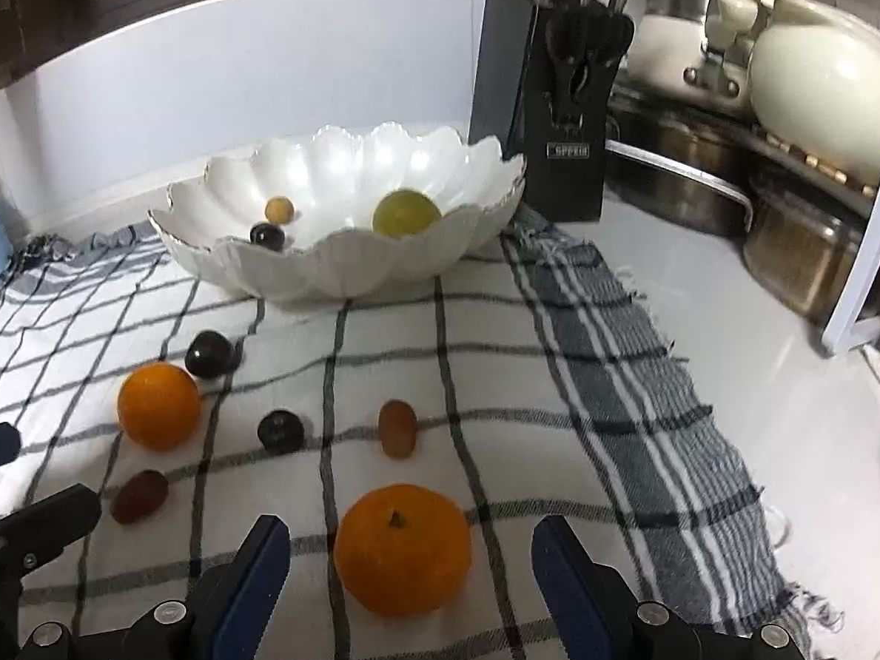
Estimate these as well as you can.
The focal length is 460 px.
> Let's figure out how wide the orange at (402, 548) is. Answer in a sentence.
The breadth of the orange at (402, 548) is about 1.8 inches.
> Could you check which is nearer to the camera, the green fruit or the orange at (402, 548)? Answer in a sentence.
Of the green fruit and the orange at (402, 548), the shallower in depth is the orange.
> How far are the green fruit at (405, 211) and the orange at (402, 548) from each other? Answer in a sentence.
Taking depth into account, the green fruit at (405, 211) and the orange at (402, 548) are 9.0 inches apart.
